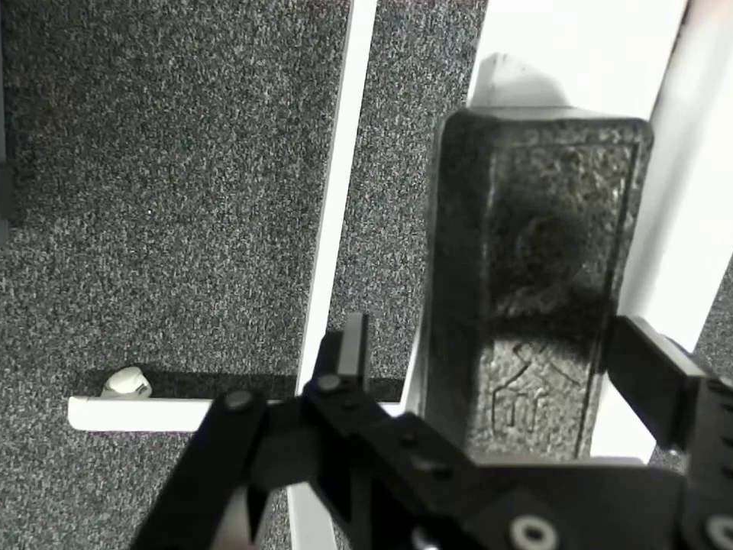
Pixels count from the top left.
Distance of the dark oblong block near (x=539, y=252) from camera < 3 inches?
no
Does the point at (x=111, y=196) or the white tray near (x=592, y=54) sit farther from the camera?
Comparing how far the point at (x=111, y=196) and the white tray near (x=592, y=54) are from the camera, the farther is the point at (x=111, y=196).
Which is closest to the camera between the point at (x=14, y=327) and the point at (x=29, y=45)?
Of the point at (x=14, y=327) and the point at (x=29, y=45), the camera is closer to the point at (x=29, y=45).
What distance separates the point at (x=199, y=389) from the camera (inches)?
The distance from the camera to the point at (x=199, y=389) comes out to 40.2 inches.
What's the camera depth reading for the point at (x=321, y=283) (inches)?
The point at (x=321, y=283) is at a depth of 32.6 inches.
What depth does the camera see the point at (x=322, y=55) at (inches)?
Relative to the camera, the point at (x=322, y=55) sits at a depth of 34.0 inches.
